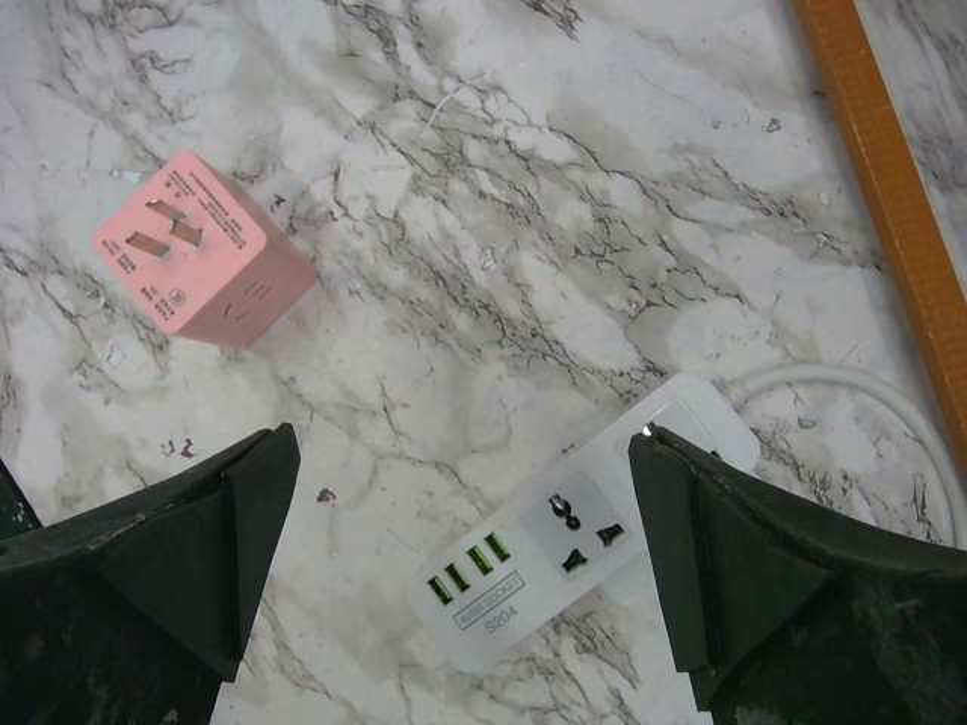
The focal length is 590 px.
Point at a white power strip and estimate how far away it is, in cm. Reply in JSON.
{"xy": [571, 529], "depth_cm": 24.6}
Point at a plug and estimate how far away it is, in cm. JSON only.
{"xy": [213, 271], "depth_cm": 24.4}
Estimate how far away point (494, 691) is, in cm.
27.7
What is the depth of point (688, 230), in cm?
27.5
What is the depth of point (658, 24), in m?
0.282
